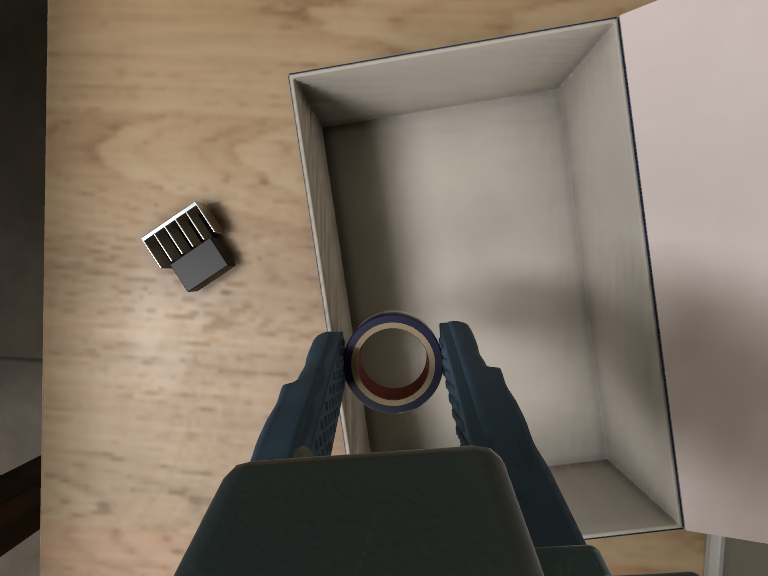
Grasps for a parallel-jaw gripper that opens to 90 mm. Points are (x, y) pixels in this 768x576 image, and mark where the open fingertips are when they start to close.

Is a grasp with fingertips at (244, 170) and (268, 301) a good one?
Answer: No

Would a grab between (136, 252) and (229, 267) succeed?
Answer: No

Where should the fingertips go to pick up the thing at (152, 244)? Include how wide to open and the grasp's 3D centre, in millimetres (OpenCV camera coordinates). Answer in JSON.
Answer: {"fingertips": [[155, 278], [238, 221]], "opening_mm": 63, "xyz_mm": [-115, -23, 265]}

